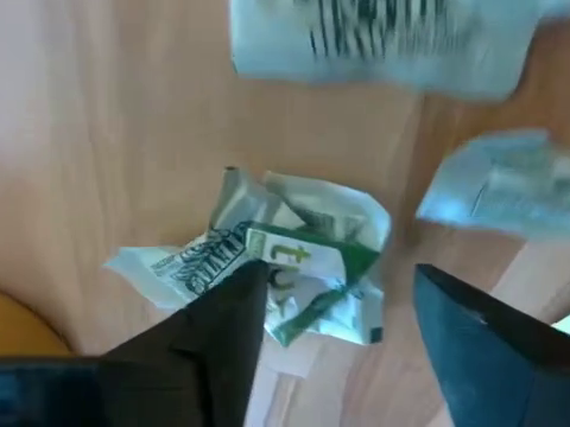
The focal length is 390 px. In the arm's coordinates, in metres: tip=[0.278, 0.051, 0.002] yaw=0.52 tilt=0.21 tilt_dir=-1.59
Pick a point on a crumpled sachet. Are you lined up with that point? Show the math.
Crumpled sachet: pixel (285, 267)
Where the gripper would land: (347, 283)
Gap right in the picture ≈ -0.017 m
Gap up in the picture ≈ 0.006 m
Picture right, in the arm's axes = (cos(yaw), sin(yaw)) = (cos(0.52), sin(0.52)) = (0.868, 0.497)
Picture up, in the arm's axes = (-sin(yaw), cos(yaw)) = (-0.497, 0.868)
Move = gap right × picture right + gap up × picture up = -0.017 × (0.868, 0.497) + 0.006 × (-0.497, 0.868) = (-0.018, -0.003) m
Target = tip + move = (0.278, 0.051) + (-0.018, -0.003) = (0.260, 0.048) m
Distance to move = √((-0.018)² + (-0.003)²) = 0.018 m
Lined up (within 0.02 m)? 0.018 < 0.02, so yes
